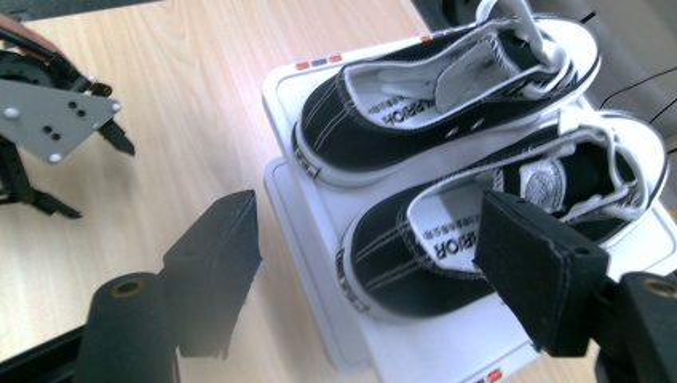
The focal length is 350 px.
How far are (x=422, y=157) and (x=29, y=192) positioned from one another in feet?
0.989

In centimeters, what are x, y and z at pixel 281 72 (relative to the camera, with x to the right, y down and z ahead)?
(-4.0, -8.4, 24.6)

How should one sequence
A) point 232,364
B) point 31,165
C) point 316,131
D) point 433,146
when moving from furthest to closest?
point 31,165 > point 232,364 > point 433,146 > point 316,131

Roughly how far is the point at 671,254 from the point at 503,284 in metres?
0.269

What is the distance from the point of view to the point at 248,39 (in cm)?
46.1

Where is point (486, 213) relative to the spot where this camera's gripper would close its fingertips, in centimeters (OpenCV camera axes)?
(3.1, -0.1, -1.8)

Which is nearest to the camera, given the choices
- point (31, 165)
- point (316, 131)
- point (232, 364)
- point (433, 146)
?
point (316, 131)

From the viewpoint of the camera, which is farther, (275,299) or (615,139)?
(275,299)

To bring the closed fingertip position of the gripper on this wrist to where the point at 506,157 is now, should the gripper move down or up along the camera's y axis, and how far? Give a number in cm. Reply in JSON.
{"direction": "up", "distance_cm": 2.6}

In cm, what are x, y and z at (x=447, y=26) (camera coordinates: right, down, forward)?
(47.5, -71.3, 149.3)

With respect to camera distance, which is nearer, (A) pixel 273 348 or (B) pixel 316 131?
(B) pixel 316 131

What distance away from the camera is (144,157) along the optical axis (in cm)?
38.3

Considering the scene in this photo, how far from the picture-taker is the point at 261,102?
43.2 cm

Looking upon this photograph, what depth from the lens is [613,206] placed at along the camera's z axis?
0.199 meters

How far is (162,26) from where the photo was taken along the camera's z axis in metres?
0.446

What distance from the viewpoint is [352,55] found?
264 millimetres

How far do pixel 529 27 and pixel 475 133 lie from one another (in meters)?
0.074

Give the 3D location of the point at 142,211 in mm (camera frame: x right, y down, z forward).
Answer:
(-205, 21, 362)

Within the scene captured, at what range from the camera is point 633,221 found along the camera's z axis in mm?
205

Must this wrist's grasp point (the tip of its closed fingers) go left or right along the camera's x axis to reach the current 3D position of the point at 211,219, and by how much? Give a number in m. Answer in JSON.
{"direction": "left", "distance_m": 0.039}

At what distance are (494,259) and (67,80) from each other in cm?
31.5

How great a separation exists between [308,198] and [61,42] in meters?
0.416

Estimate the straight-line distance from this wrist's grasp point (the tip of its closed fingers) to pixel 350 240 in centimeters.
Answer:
8.8

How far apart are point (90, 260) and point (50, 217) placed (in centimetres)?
6.2

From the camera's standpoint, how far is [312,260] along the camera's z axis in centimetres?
36.7

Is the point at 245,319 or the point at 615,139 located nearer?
the point at 615,139

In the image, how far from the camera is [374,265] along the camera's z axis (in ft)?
0.597
